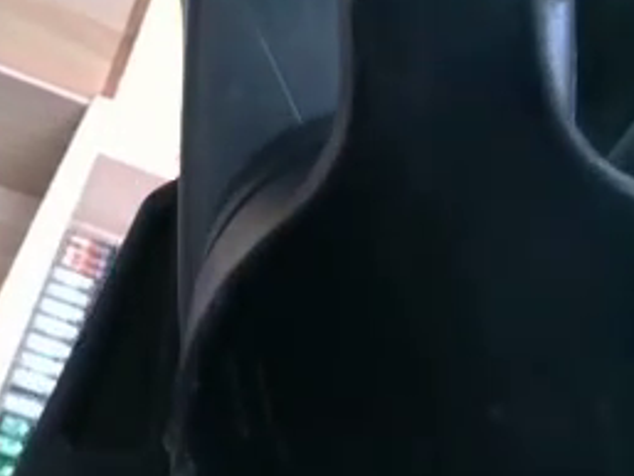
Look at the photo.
Which sits closer to the camera, the surface at [82, 57] or the surface at [428, 205], in this frame?
The surface at [428, 205]
Guess how far the surface at [435, 274] is from the lens. In millimetres, please. Roughly is fine.
About 53 mm
please estimate depth for the surface at [541, 112]
In millimetres, please. Roughly is fine.
About 53 mm
Need depth of the surface at [511, 346] from the camera. In millimetres, please. Roughly is fine.
About 53 mm
I'd like the distance from the camera to the surface at [312, 464]. In millimetres, please. Roughly is fine.
About 53 mm
How far is the surface at [551, 472] from me, looking through this camera in millimetres? Roughly is fine.
About 54 mm
